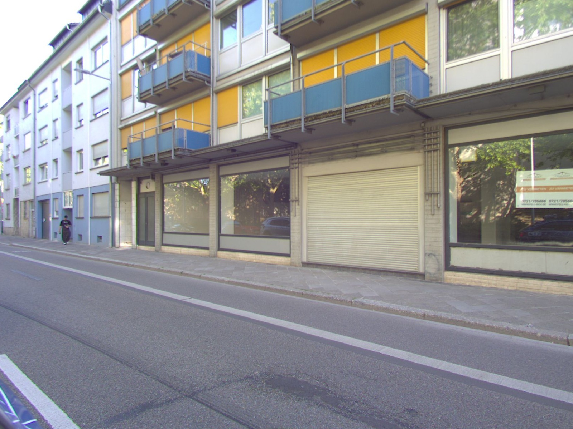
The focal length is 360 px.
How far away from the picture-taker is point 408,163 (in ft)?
27.6

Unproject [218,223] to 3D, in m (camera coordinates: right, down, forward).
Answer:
(-2.47, 0.33, 12.96)

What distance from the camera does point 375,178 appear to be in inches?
354

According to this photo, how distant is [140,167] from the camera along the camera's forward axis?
48.9ft

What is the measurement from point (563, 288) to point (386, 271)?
3378mm

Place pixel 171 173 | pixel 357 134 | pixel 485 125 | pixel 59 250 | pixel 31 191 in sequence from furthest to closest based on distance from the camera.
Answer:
pixel 31 191 > pixel 59 250 > pixel 171 173 > pixel 357 134 > pixel 485 125

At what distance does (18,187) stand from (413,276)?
38.8m

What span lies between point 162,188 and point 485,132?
12701mm

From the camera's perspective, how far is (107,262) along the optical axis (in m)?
13.8

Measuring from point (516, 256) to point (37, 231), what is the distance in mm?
32523

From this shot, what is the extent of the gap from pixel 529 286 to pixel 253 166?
26.8ft

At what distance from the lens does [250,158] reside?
11957 mm

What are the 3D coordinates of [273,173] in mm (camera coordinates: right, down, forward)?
(-458, -1360, 12307)

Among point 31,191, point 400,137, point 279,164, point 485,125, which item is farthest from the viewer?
point 31,191

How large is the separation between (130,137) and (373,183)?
10591mm

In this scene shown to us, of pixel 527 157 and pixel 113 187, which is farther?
pixel 113 187

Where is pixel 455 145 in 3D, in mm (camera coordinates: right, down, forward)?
(3652, -1453, 7740)

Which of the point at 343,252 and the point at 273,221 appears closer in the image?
the point at 343,252

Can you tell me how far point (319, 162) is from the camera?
396 inches

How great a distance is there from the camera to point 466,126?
7615 millimetres

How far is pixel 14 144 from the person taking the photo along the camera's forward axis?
111 feet

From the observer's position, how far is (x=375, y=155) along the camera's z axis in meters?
8.94

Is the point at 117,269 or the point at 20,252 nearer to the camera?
the point at 117,269
